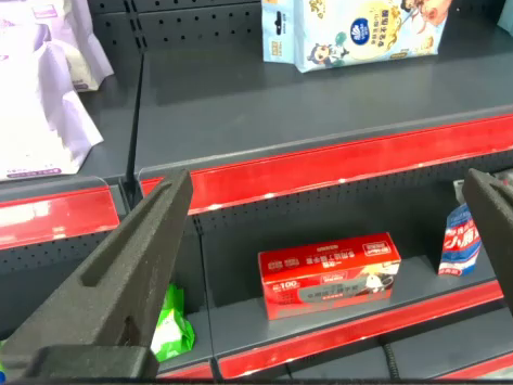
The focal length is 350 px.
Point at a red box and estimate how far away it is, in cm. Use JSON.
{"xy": [333, 274], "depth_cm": 59.8}
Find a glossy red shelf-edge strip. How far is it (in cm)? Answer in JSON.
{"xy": [3, 226], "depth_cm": 31.2}
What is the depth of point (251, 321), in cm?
66.4
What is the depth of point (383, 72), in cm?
46.7
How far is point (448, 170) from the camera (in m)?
0.911
